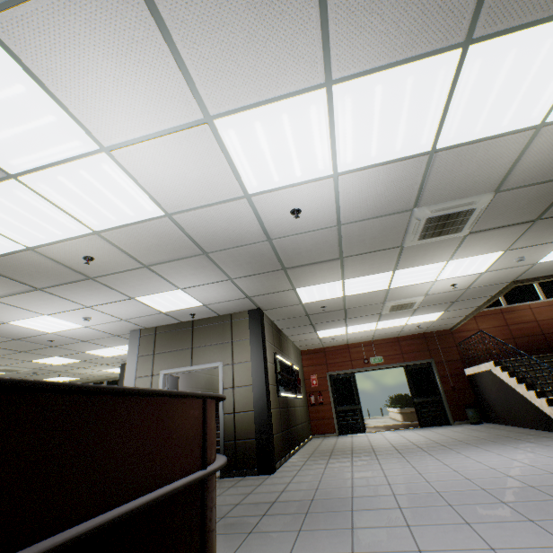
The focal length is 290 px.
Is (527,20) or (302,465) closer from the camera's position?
(527,20)

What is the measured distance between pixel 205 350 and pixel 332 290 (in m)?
3.26

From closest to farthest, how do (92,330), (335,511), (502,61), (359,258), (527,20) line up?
(527,20), (502,61), (335,511), (359,258), (92,330)

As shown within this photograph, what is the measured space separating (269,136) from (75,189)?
2.06 metres

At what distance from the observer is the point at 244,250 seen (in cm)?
437

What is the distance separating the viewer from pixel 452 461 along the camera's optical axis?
4796 millimetres

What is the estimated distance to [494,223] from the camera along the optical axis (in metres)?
4.33

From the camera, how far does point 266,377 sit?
6208 mm

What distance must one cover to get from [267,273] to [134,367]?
14.3 feet

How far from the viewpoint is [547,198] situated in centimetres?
389

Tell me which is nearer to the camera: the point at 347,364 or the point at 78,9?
the point at 78,9

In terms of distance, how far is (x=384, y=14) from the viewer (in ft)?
6.04

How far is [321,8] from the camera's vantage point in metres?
1.79

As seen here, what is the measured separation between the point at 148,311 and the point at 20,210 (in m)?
3.52

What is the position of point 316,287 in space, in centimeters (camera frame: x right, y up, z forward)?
(84, -23, 601)

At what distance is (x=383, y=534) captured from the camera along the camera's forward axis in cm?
250

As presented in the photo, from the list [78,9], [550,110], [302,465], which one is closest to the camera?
[78,9]

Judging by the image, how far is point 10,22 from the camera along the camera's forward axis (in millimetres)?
1715

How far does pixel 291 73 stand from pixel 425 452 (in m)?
6.89

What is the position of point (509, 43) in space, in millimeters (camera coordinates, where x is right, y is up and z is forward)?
(1703, 1704, 2066)

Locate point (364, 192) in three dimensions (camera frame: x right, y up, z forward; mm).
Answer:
(1058, 1005, 3414)

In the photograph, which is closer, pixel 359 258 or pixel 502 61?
pixel 502 61

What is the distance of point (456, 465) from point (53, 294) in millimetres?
7295
